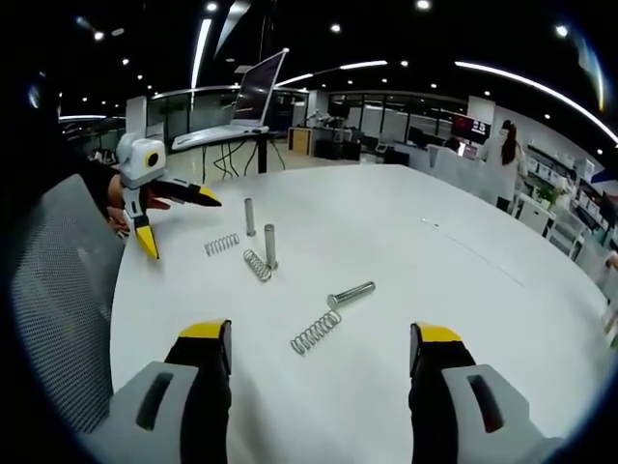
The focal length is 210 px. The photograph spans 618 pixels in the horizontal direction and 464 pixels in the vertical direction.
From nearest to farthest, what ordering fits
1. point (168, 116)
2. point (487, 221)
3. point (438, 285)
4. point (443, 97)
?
point (438, 285)
point (487, 221)
point (443, 97)
point (168, 116)

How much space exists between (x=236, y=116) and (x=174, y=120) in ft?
19.271

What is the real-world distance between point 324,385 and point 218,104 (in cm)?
653.9

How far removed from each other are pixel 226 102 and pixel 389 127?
4746 mm

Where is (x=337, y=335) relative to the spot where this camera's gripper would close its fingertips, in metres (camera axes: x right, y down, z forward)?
(0.016, 0.032, 0.051)

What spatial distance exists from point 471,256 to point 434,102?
577.6 cm

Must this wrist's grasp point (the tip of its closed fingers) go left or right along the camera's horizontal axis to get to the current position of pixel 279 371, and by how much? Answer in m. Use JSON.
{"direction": "left", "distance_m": 0.035}

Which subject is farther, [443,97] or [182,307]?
[443,97]

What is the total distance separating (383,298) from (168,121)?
666.0 cm

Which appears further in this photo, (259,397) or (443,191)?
(443,191)

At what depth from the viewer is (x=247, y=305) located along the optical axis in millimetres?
197

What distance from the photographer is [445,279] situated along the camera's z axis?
0.251 m

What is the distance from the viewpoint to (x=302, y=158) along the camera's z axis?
15.188 ft

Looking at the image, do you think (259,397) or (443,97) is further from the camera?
(443,97)

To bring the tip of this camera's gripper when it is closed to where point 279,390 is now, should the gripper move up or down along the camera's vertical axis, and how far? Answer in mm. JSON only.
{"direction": "down", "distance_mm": 59}

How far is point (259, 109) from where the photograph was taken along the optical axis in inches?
18.74

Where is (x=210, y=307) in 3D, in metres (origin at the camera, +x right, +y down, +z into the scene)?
(-0.112, 0.076, 0.187)

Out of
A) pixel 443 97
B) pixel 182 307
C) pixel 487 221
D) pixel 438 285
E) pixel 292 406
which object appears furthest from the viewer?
pixel 443 97

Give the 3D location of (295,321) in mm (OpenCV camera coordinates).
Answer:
(-20, 84, 188)

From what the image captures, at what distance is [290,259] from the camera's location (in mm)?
269

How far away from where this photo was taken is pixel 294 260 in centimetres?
26.8

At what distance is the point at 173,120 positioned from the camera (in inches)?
160.75

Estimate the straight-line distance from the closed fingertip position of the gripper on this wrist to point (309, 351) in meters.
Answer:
0.054

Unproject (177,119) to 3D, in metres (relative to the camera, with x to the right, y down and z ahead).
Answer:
(-3.995, -3.341, 4.130)

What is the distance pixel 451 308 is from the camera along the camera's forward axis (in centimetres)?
20.4

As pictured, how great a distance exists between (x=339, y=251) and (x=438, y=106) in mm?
5873

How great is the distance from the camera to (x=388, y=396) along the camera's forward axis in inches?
4.79
